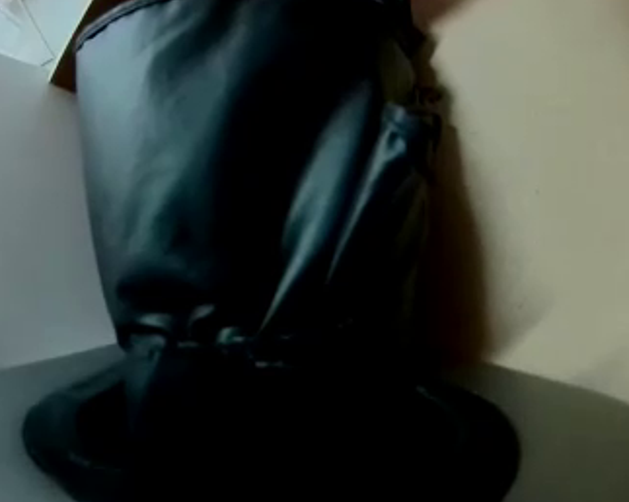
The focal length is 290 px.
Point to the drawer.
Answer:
(610,160)

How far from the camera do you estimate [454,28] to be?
9.1 centimetres

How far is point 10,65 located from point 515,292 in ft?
0.722

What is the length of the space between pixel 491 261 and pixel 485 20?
89 millimetres

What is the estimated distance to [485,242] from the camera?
0.093 metres

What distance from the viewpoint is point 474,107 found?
9.2cm

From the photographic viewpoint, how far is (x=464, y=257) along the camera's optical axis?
97mm

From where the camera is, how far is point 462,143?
9.6 cm

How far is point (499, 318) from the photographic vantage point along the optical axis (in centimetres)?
9.0

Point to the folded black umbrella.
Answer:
[242, 117]

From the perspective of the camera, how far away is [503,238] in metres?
0.090

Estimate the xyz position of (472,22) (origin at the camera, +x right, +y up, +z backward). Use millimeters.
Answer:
(66, 84, -88)

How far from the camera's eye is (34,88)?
0.263ft

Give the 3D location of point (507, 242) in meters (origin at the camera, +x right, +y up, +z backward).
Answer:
(0.062, 0.001, -0.089)
